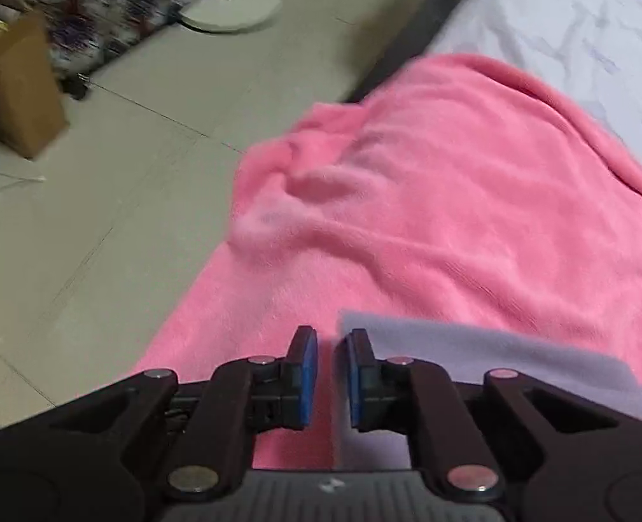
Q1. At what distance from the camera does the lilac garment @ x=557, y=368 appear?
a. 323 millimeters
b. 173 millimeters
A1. b. 173 millimeters

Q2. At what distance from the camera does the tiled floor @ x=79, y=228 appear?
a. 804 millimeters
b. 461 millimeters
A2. a. 804 millimeters

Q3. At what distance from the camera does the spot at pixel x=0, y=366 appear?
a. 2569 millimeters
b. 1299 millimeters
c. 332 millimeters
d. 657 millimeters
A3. d. 657 millimeters

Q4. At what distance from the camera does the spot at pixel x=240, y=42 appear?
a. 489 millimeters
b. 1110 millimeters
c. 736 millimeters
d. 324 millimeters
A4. b. 1110 millimeters

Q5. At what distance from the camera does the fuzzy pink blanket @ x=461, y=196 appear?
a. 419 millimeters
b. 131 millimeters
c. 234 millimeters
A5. c. 234 millimeters

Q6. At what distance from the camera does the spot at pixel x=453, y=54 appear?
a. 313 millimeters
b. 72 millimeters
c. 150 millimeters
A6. a. 313 millimeters

